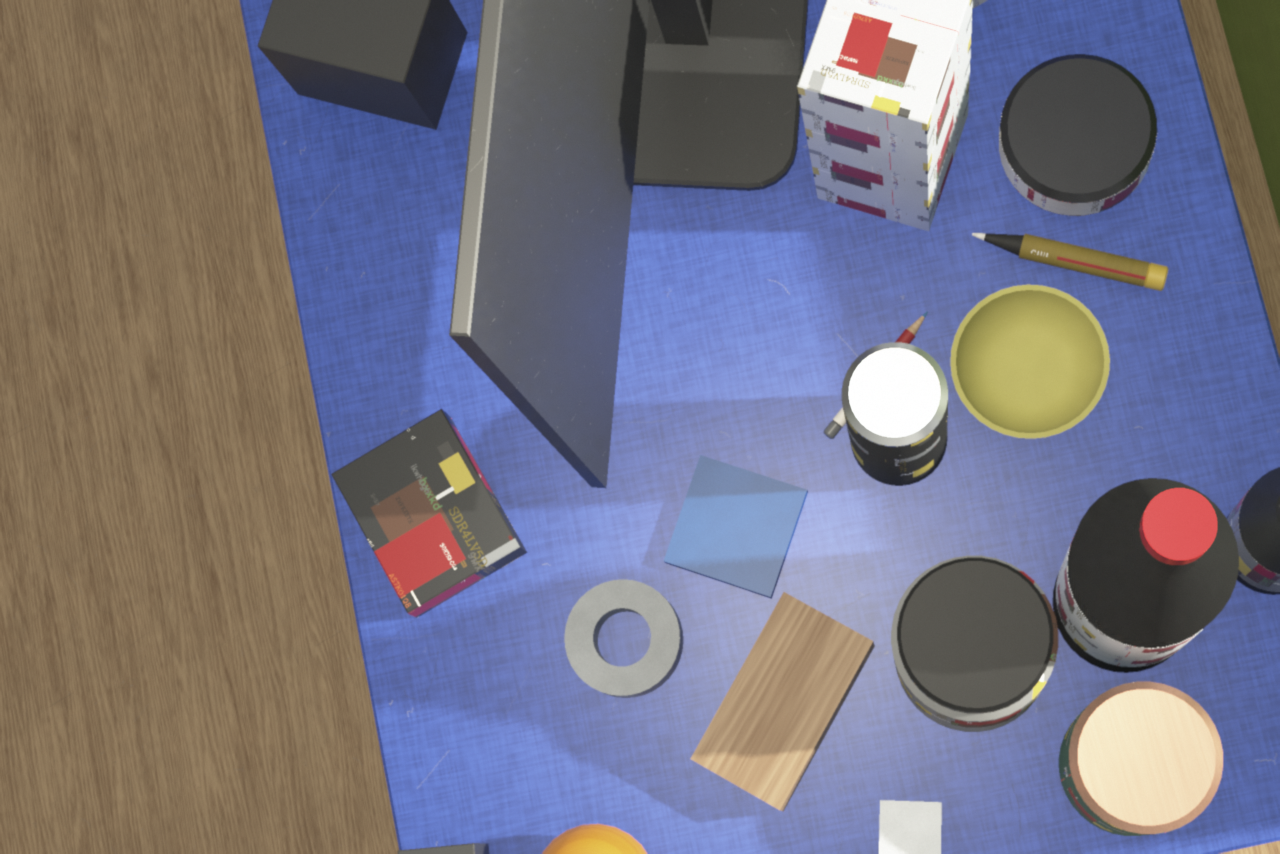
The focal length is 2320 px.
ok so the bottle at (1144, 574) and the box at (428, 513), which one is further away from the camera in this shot box
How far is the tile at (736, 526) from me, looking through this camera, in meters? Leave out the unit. 1.28
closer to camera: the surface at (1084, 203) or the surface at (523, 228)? surface at (523, 228)
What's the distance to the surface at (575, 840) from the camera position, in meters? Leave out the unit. 1.22
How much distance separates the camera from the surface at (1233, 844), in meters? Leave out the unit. 1.23
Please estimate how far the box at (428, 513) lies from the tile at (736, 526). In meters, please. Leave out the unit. 0.17
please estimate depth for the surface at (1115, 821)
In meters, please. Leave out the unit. 1.13
